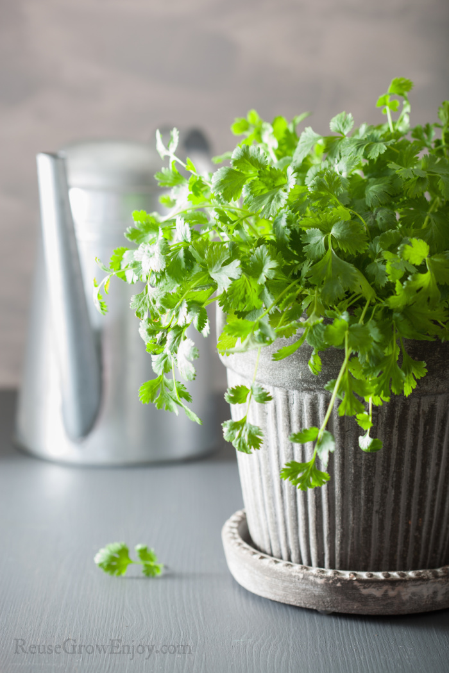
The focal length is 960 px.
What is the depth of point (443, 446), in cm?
51.9
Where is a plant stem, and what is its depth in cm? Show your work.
Position in the image: (335, 387)
Opposite edges: (315, 447), (347, 333)
Apparent size = √((347 − 315)² + (447 − 333)²) = 118 px
True size ≈ 5.6 cm
Depth = focal length × true size ÷ apparent size = 960 × 5.6 ÷ 118 = 45.6 cm
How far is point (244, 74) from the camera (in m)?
0.989
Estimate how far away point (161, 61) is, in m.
0.978
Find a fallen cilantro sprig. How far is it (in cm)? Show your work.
Position in the image: (122, 560)
Opposite edges: (94, 556), (163, 564)
Apparent size = √((163 − 94)² + (564 − 556)²) = 69 px
True size ≈ 4.2 cm
Depth = focal length × true size ÷ apparent size = 960 × 4.2 ÷ 69 = 58.4 cm
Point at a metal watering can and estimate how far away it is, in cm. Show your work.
Position in the image: (91, 341)
Opposite edges: (88, 143), (107, 463)
Apparent size = √((107 − 88)² + (463 − 143)²) = 321 px
True size ≈ 25.5 cm
Depth = focal length × true size ÷ apparent size = 960 × 25.5 ÷ 321 = 76.3 cm
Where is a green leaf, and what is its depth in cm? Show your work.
Position in the image: (338, 279)
Opposite edges: (311, 267), (373, 294)
Apparent size = √((373 − 311)² + (294 − 267)²) = 68 px
True size ≈ 3.3 cm
Depth = focal length × true size ÷ apparent size = 960 × 3.3 ÷ 68 = 46.6 cm
